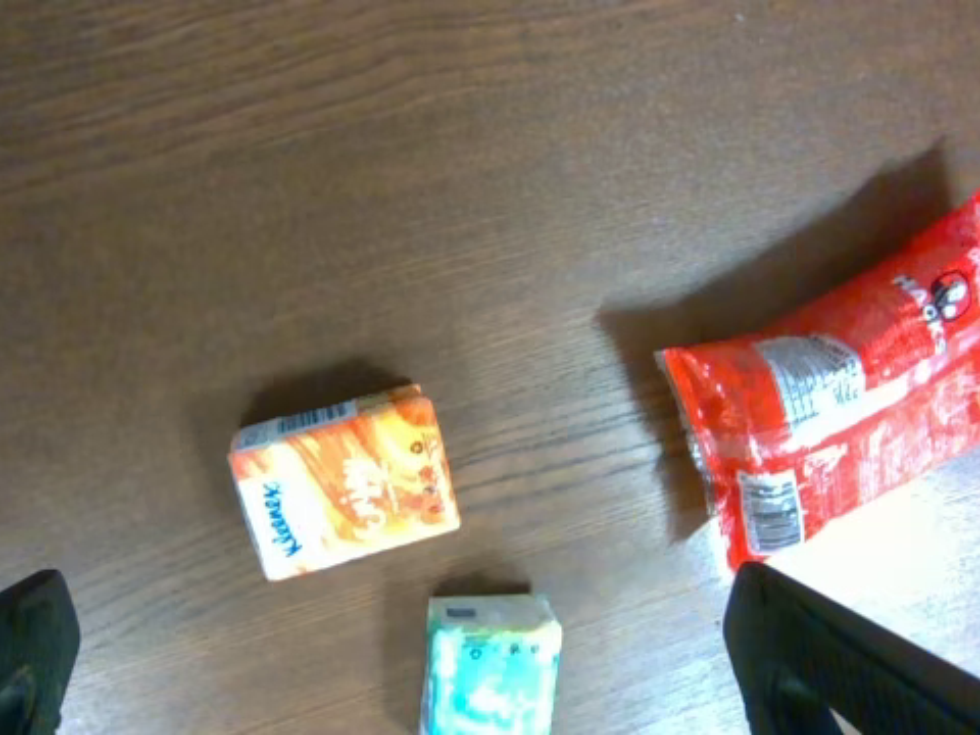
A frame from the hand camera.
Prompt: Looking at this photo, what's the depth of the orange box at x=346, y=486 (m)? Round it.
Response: Around 0.24 m.

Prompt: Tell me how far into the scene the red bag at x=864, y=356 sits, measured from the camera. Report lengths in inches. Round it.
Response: Around 9 in.

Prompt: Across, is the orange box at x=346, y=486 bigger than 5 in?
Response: No.

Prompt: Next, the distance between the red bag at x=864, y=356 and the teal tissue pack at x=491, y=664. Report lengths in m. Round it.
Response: Around 0.18 m.

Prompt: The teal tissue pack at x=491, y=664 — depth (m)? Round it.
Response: Around 0.26 m.

